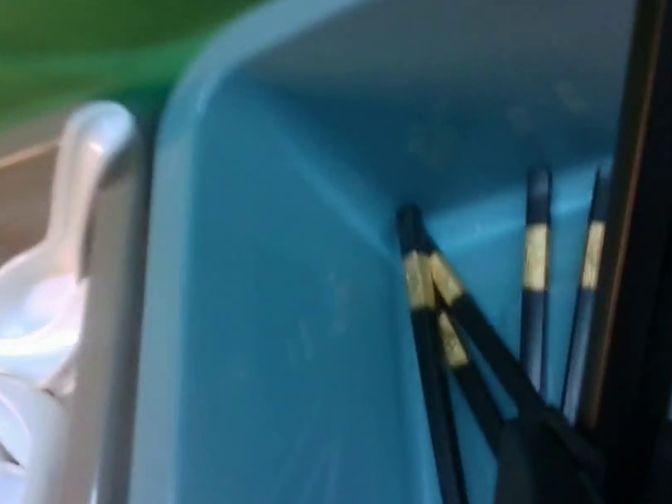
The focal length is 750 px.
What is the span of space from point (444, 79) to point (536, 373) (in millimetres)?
91

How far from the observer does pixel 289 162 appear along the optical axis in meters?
0.244

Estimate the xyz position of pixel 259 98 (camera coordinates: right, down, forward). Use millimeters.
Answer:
(-24, -47, 235)

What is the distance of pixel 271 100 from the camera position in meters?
0.236

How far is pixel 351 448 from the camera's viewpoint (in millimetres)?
226

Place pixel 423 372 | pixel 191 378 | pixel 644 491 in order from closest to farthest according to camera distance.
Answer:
pixel 644 491 → pixel 191 378 → pixel 423 372

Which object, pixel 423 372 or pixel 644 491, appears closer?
pixel 644 491

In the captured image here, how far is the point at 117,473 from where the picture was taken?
0.626ft

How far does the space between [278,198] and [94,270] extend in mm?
60

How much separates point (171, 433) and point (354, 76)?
11.7 cm

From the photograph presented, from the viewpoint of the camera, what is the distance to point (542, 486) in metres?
0.086

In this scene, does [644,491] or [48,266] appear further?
[48,266]

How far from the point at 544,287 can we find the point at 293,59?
0.103 meters

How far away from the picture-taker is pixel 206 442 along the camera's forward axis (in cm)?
19.1

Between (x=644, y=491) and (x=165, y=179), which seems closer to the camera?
(x=644, y=491)

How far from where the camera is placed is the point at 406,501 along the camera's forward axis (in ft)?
0.767

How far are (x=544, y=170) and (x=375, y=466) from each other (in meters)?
0.109

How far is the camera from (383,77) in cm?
22.9

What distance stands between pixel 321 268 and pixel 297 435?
56mm

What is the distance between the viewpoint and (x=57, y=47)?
0.925ft

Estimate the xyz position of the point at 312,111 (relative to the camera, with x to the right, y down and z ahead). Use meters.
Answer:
(-0.008, -0.044, 0.241)

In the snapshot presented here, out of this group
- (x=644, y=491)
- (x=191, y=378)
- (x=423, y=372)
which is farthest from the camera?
(x=423, y=372)

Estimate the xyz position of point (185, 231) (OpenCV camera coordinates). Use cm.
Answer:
(-4.2, -0.6, 20.8)
